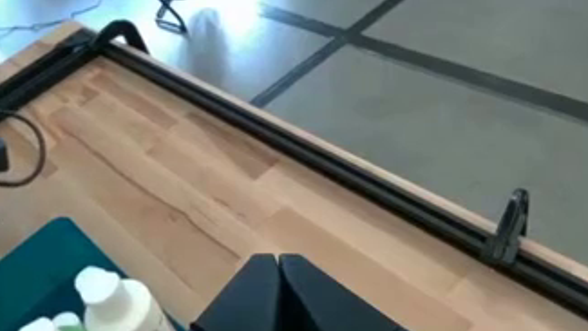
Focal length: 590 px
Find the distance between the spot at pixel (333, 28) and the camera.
The spot at pixel (333, 28) sits 8.0 ft from the camera.
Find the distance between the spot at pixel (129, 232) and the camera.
The spot at pixel (129, 232) sits 2.1 ft from the camera.
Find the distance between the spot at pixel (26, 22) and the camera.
The spot at pixel (26, 22) sits 10.5 ft from the camera.
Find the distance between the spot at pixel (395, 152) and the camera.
The spot at pixel (395, 152) sits 6.1 ft from the camera.
